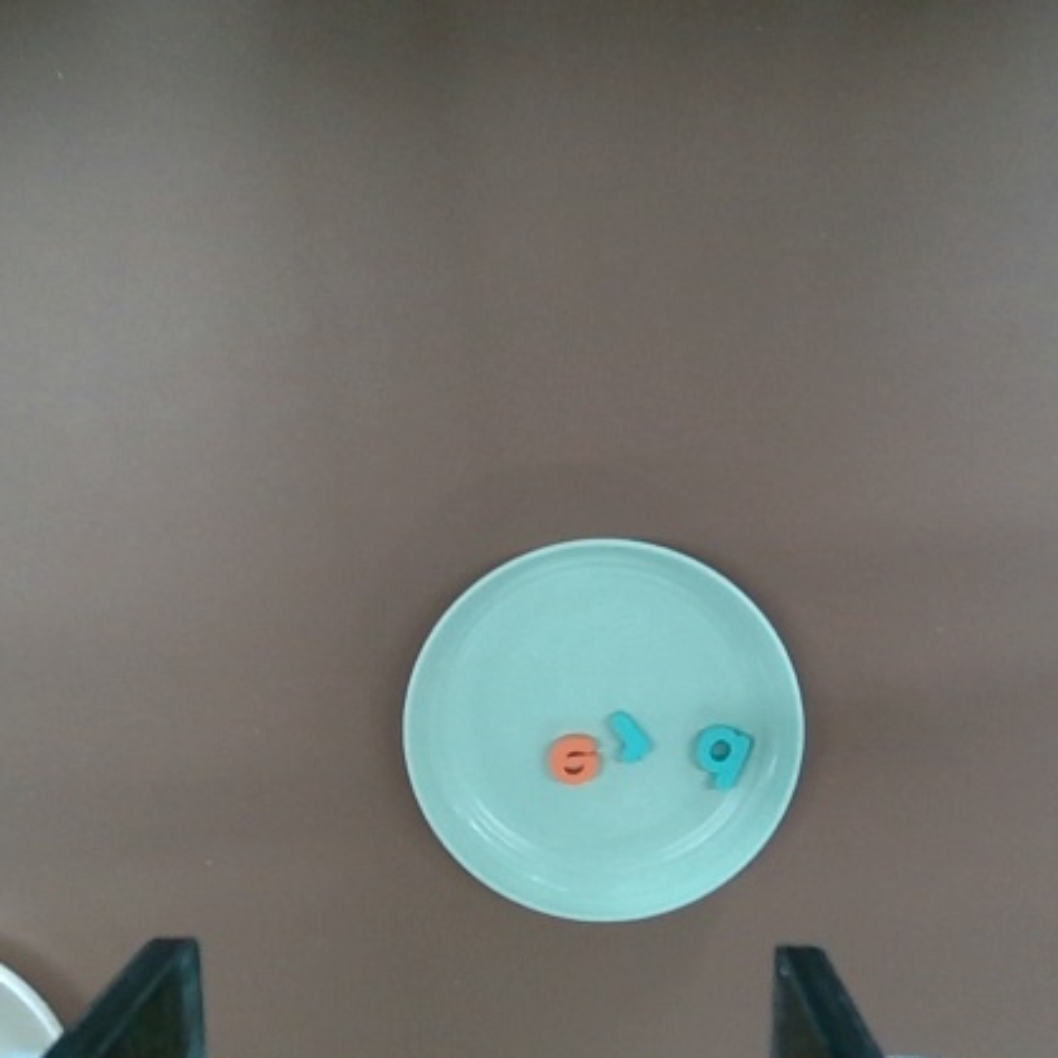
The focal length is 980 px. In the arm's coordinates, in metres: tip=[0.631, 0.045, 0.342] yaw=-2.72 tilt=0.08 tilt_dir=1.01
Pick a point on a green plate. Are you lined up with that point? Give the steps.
Green plate: pixel (585, 631)
Spot straight below the gripper: (577, 622)
Error right in the picture ≈ 0.004 m
Error up in the picture ≈ -0.005 m
Picture right, in the arm's axes = (cos(yaw), sin(yaw)) = (cos(-2.72), sin(-2.72)) = (-0.912, -0.409)
Picture up, in the arm's axes = (-sin(yaw), cos(yaw)) = (0.409, -0.912)
Move = error right × picture right + error up × picture up = 0.004 × (-0.912, -0.409) + (-0.005) × (0.409, -0.912) = (-0.006, 0.003) m
Goal = tip + move = (0.631, 0.045) + (-0.006, 0.003) = (0.625, 0.048) m
Distance to move = √((-0.006)² + 0.003²) = 0.007 m
Lined up (within 0.02 m)? 0.007 < 0.02, so yes
